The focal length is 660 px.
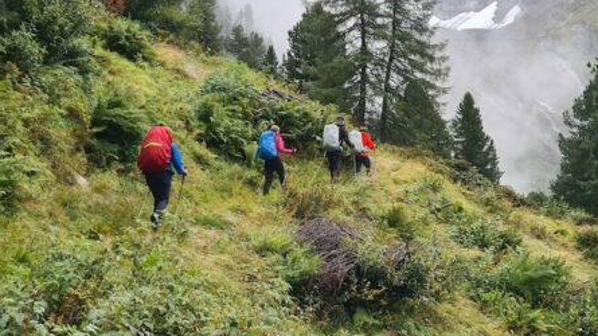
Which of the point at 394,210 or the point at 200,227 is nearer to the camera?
the point at 200,227

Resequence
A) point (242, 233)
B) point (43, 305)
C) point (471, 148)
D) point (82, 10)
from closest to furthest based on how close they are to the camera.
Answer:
point (43, 305) → point (242, 233) → point (82, 10) → point (471, 148)

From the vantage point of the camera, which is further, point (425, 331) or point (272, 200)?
point (272, 200)

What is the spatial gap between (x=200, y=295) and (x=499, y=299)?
6.15 m

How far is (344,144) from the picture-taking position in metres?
17.4

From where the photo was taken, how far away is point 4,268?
23.9ft

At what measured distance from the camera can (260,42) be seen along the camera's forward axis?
252 ft

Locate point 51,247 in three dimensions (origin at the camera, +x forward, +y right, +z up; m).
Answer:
(7.12, -2.52, -0.82)

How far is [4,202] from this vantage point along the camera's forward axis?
891 centimetres

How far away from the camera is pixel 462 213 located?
16.4 meters

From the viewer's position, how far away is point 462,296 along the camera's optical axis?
10217mm

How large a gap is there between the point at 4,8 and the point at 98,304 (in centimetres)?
970

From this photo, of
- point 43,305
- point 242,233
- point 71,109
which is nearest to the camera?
point 43,305

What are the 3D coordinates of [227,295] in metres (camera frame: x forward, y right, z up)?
(6.47, -0.67, -1.22)

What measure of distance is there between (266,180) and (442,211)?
5016 millimetres

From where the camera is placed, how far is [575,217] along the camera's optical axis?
2234cm

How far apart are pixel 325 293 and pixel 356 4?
974 inches

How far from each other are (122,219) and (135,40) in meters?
11.6

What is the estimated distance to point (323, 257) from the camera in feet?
30.1

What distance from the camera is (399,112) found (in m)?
31.6

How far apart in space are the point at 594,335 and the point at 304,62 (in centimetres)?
3922

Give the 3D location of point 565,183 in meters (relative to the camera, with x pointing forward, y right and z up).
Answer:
(39.86, 16.61, -0.96)

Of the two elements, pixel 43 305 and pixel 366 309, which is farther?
pixel 366 309
